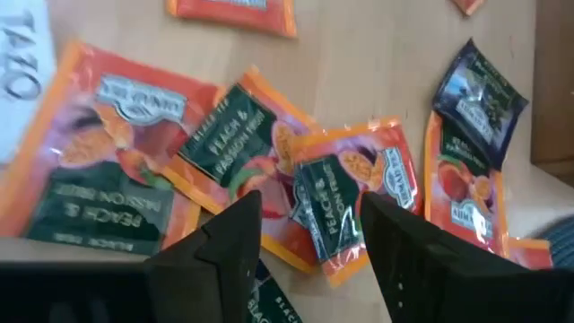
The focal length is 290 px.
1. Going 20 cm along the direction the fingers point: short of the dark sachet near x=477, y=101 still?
No
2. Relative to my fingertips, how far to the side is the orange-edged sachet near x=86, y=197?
The left-right offset of the orange-edged sachet near x=86, y=197 with respect to the end effector is 81 mm left.
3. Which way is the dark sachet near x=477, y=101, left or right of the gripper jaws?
With the gripper as reference, the dark sachet near x=477, y=101 sits to the right.
